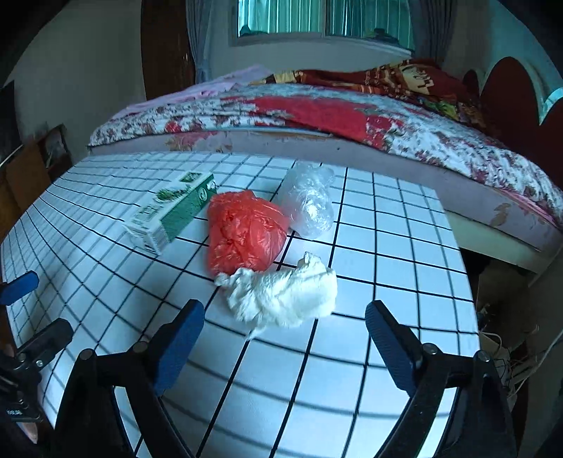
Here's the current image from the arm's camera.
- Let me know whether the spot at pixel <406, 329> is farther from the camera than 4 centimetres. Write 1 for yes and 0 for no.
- 1
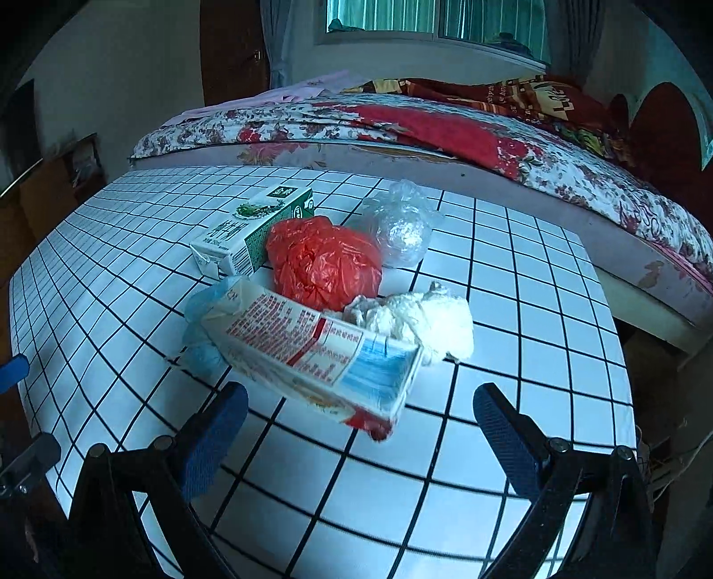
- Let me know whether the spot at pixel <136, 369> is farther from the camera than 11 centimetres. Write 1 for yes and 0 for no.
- 1
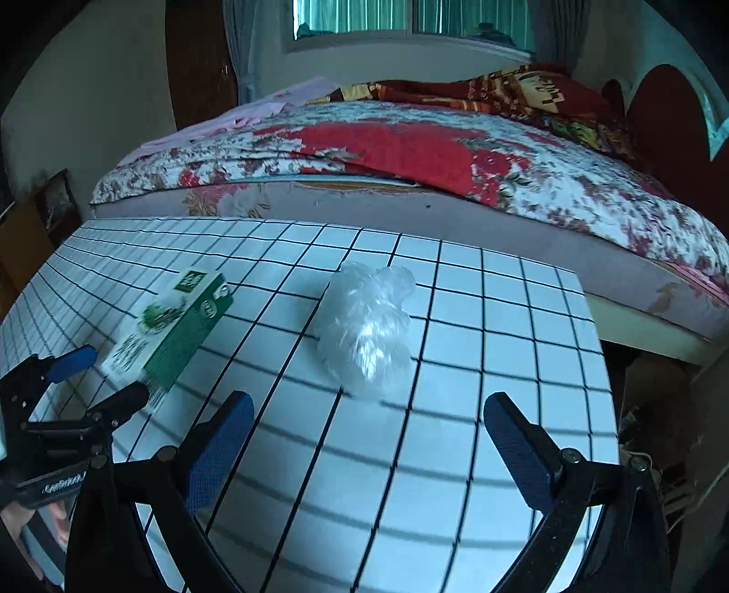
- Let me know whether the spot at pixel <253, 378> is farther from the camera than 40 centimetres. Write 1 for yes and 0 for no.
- 0
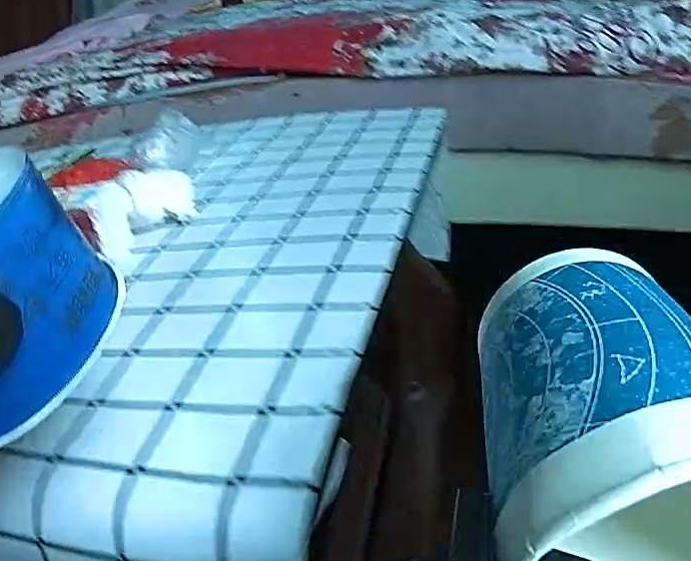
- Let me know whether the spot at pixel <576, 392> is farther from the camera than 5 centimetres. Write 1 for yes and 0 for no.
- 1
